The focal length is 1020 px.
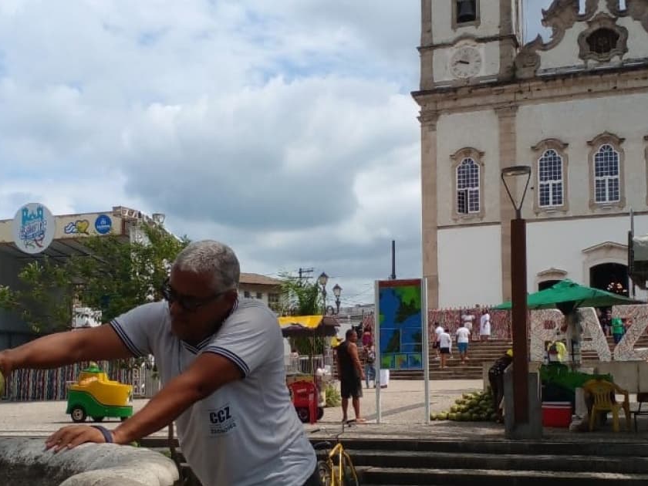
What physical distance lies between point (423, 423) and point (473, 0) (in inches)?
1193

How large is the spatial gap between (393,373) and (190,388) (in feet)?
105

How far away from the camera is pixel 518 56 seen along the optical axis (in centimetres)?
4096

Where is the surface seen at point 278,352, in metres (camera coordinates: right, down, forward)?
(-0.13, 0.33, 3.04)

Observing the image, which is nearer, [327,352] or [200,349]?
[200,349]

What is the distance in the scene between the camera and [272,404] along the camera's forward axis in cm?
300

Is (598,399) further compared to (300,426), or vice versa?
(598,399)

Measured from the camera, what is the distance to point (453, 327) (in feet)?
122

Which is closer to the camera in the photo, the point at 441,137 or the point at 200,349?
the point at 200,349

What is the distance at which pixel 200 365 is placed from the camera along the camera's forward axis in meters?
2.75

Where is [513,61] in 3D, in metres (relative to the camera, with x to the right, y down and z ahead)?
(7.56, -7.25, 40.89)

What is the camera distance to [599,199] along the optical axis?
39.8m

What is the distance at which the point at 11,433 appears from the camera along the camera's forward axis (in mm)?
14641

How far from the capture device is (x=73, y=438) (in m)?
2.59

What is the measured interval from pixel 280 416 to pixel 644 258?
31.1 ft

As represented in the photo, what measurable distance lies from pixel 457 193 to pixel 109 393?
2543 centimetres

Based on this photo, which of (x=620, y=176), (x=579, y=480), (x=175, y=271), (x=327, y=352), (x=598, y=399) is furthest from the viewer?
(x=620, y=176)

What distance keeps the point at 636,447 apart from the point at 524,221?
3.42 meters

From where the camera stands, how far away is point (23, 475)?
13.0 feet

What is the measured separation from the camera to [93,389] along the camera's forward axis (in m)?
18.0

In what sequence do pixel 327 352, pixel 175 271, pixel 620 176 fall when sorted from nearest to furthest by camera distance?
pixel 175 271
pixel 327 352
pixel 620 176

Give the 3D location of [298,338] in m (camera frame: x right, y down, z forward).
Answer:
(-0.65, 2.41, 25.73)

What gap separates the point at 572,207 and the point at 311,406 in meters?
25.9
